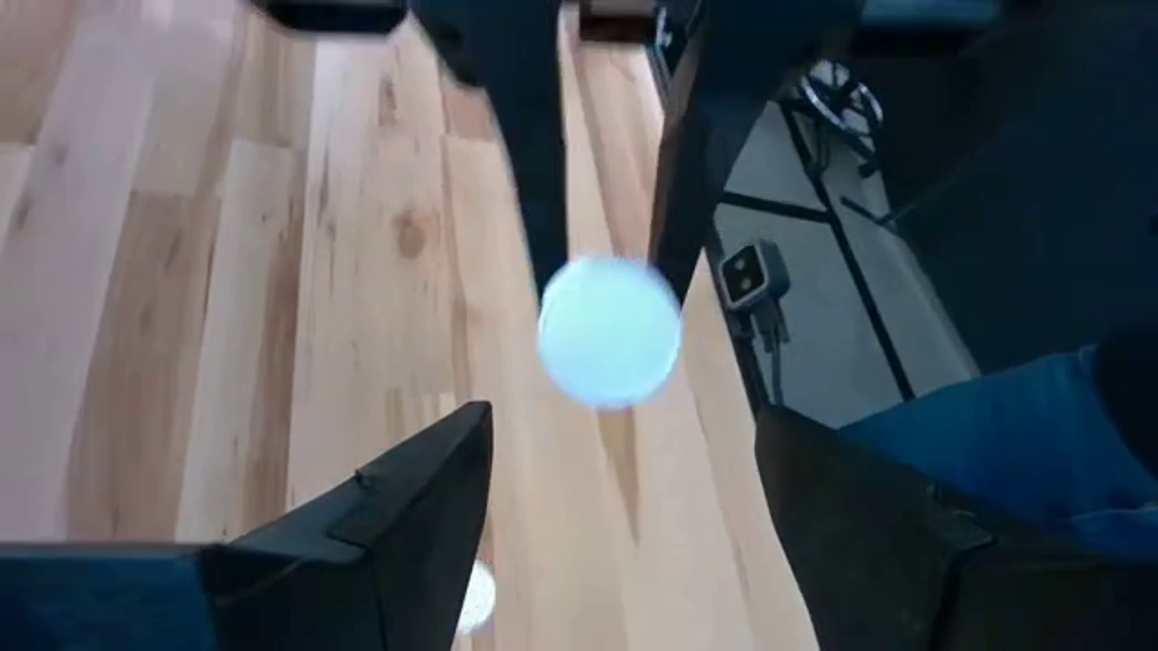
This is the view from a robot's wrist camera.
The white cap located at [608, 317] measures 0.026 meters across.
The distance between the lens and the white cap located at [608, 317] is 0.106 meters.
